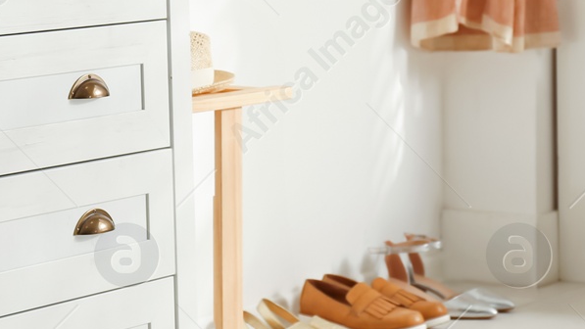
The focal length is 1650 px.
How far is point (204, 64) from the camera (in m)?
3.180
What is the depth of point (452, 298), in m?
4.230
